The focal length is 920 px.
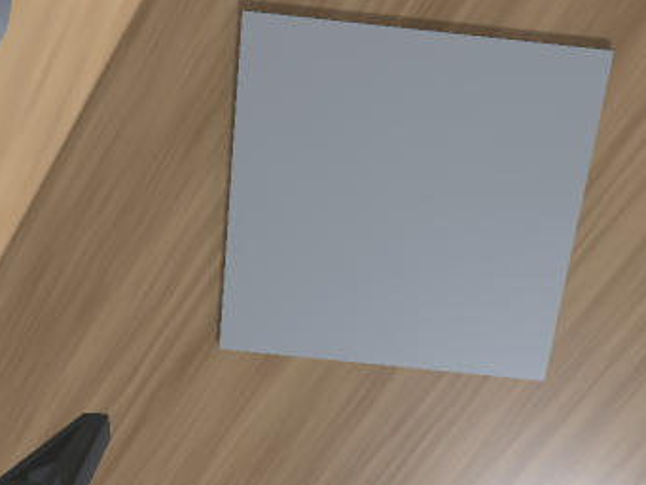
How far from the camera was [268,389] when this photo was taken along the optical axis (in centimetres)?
29.2

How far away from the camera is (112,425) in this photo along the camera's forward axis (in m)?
0.298

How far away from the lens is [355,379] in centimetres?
29.1

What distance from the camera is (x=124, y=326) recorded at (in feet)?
0.938

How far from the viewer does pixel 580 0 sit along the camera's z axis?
252 millimetres

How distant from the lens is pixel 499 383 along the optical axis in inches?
11.43

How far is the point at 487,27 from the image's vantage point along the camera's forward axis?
254 millimetres

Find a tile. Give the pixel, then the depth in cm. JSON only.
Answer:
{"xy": [404, 194], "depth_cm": 26.8}

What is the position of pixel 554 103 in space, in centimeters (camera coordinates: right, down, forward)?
(6.4, -3.9, 25.9)

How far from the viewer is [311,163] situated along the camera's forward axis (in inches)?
10.45

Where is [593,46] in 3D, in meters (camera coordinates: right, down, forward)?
(0.075, -0.054, 0.256)
